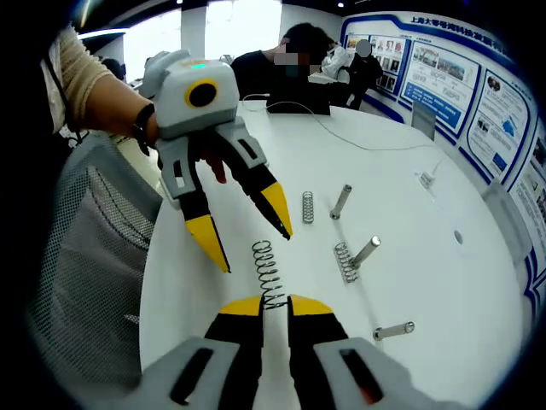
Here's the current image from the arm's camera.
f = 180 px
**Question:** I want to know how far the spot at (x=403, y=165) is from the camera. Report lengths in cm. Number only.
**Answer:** 40.0

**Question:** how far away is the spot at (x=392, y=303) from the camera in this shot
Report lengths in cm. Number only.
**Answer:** 17.2

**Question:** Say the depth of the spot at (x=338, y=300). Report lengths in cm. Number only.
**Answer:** 17.9

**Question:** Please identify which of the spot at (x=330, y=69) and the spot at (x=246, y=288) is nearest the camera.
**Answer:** spot at (x=246, y=288)

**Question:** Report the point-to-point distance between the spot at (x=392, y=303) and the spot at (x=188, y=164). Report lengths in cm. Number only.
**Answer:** 27.5

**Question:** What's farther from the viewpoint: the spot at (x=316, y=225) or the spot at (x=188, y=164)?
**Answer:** spot at (x=316, y=225)

